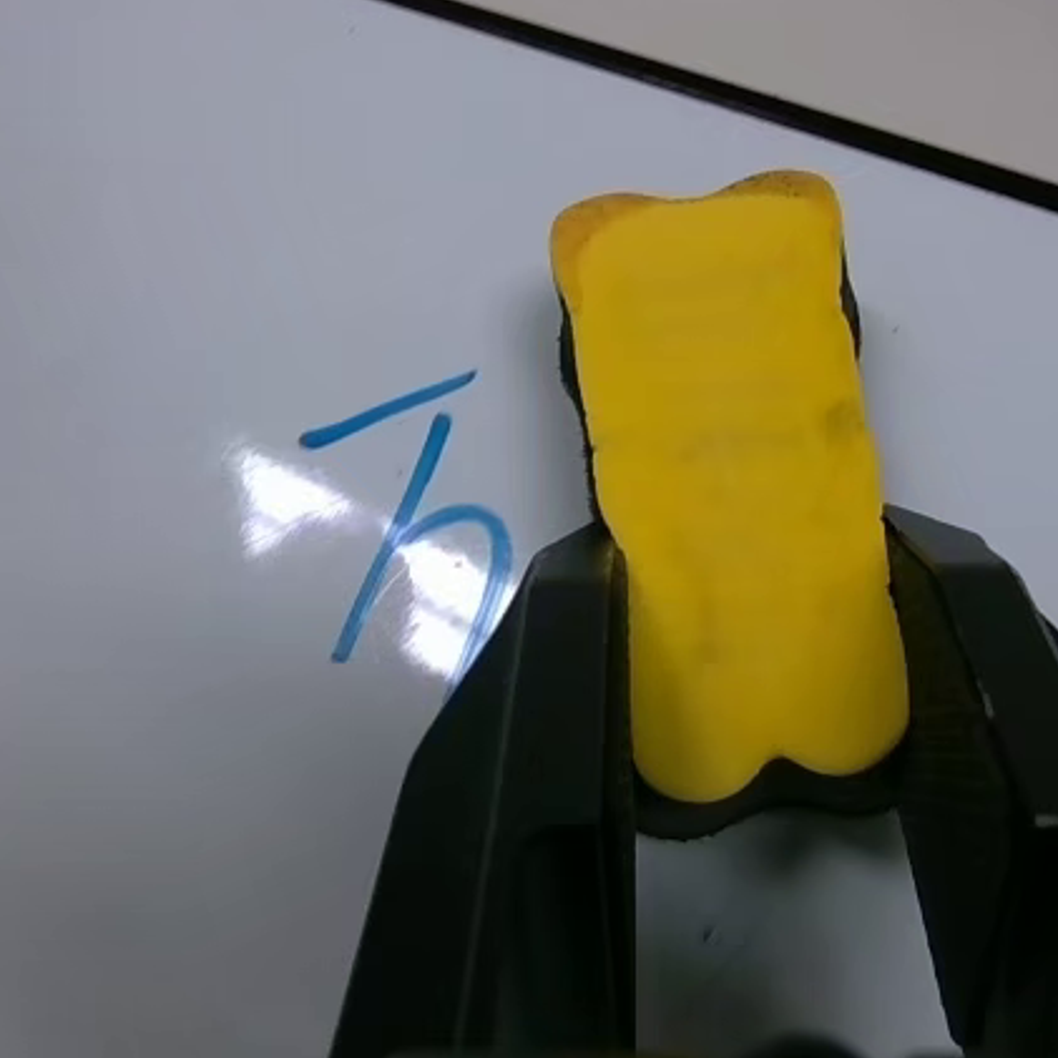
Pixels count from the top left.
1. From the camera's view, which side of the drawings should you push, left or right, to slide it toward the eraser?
Left.
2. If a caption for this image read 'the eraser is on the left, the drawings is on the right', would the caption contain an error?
Yes.
